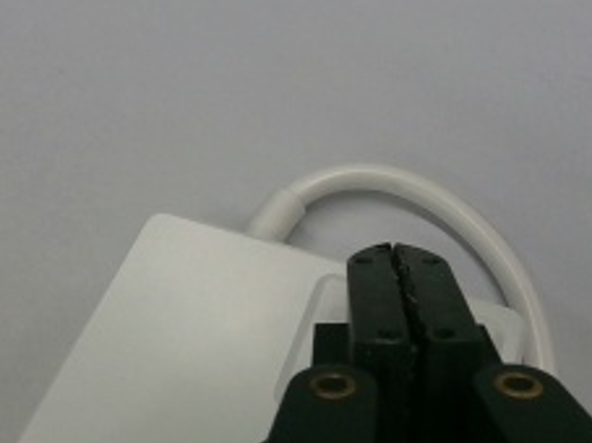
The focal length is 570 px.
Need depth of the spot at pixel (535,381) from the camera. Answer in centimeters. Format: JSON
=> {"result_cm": 6.7}
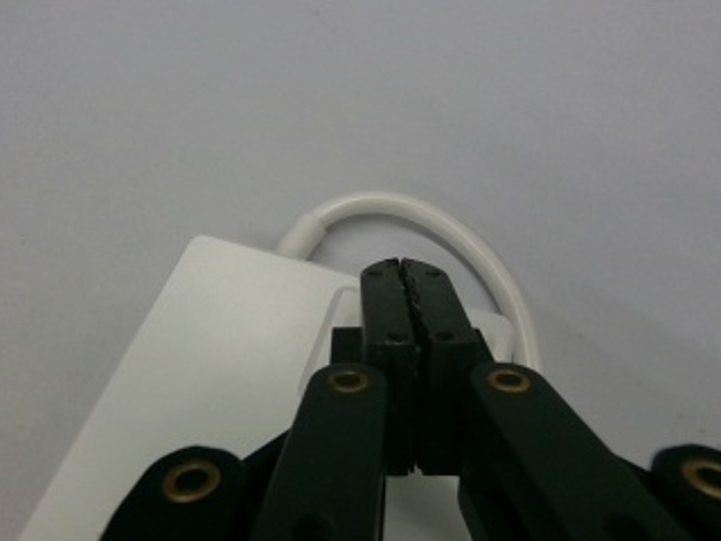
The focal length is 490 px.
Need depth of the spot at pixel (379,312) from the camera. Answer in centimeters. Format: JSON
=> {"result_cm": 8.5}
